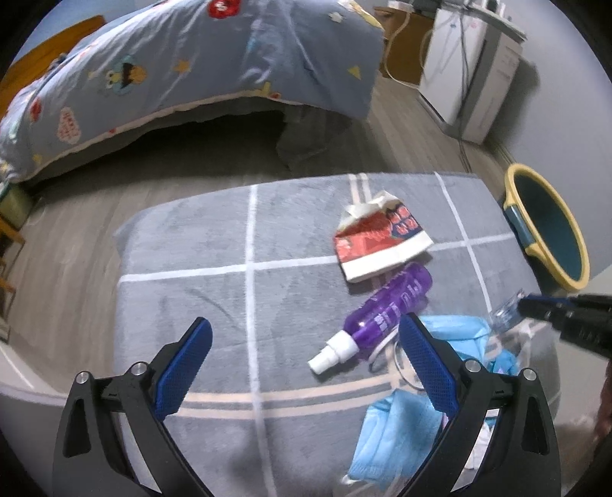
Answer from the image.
- Which object lies further away from the lens, pixel (179,368) or pixel (302,70)?
- Pixel (302,70).
- Where along the depth axis is pixel (403,385), counting from the camera in cm? Round it.
- Roughly 17 cm.
- quick check: pixel (233,393) or pixel (308,176) closer to cam?
- Pixel (233,393).
- Along the viewing direction, how far away is pixel (345,350) in cm? Round it.
- Roughly 16 cm.
- Guess how far pixel (289,135) is from the lens. Answer in cm. Round it.
- Roughly 57 cm.
- Distance, pixel (233,393) to pixel (179,368) in cm? Round it.
- Roughly 11 cm.
- I'd like to know the distance between pixel (345,350) and pixel (403,385). Answer in cm. Round it.
- Roughly 7 cm.
